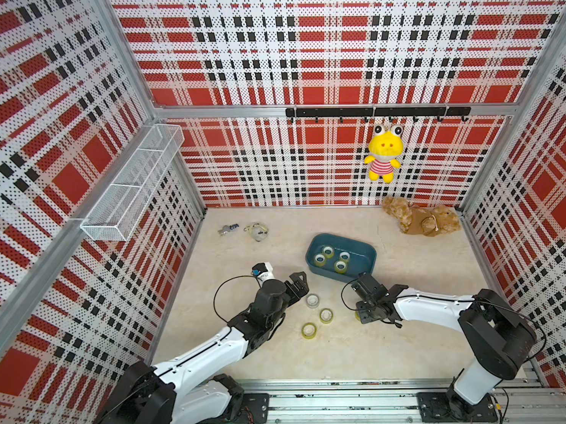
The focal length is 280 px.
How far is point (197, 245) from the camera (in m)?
1.128
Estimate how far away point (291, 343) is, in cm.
87.0
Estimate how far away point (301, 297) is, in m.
0.763
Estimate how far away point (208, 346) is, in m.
0.528
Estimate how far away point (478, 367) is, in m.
0.535
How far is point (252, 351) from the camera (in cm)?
62.5
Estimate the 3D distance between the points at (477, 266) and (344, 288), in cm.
58.5
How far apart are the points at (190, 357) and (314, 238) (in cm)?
63.2
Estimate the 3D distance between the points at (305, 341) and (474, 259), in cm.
71.6
